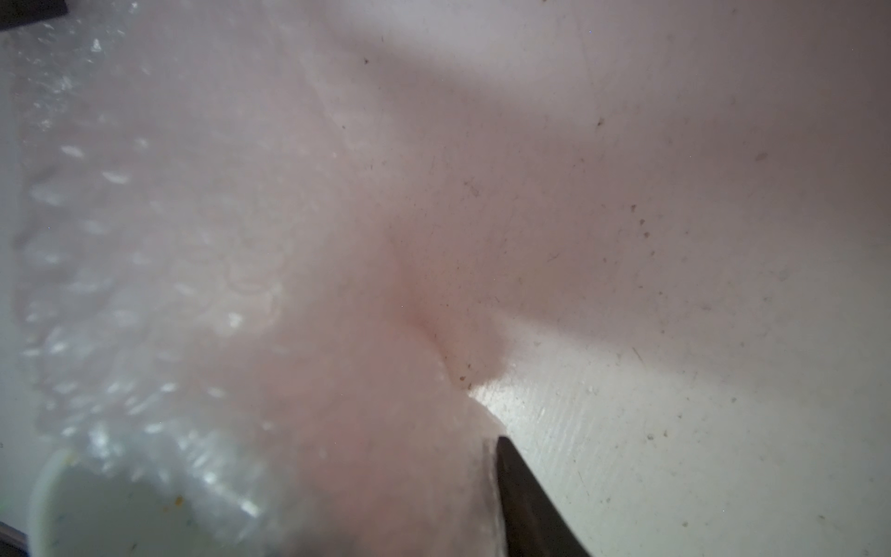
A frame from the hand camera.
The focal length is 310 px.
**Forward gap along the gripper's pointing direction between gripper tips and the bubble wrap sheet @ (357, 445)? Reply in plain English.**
It's 1.3 cm.

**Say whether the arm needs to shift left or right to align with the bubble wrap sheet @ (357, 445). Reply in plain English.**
The bubble wrap sheet @ (357, 445)? left.

